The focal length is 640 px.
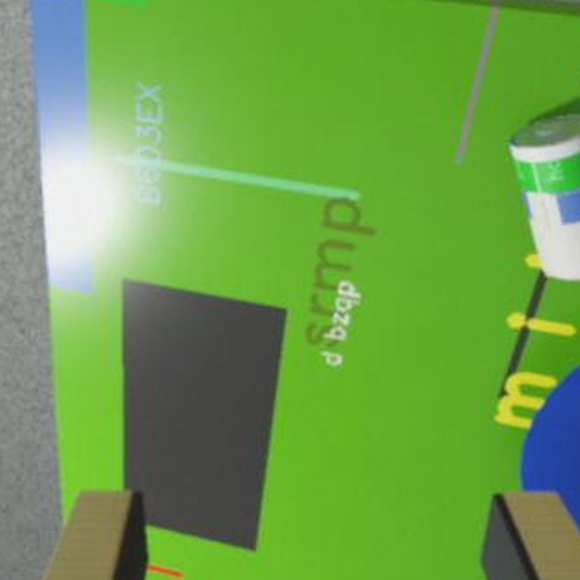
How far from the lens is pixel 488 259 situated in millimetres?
252

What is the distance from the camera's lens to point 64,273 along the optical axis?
0.287 meters

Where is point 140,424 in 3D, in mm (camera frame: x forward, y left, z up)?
(329, 76, -66)

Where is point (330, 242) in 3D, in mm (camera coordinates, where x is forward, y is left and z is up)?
(259, -16, 20)

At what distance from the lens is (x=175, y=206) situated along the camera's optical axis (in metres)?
0.260

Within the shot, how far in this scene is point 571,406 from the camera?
0.875ft

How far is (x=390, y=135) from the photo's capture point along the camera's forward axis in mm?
232

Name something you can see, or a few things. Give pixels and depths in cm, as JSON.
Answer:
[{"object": "battery", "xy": [568, 197], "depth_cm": 20.8}]

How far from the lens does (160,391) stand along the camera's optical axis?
315 millimetres

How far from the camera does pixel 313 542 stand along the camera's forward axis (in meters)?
0.353

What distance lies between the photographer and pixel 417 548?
0.342 metres
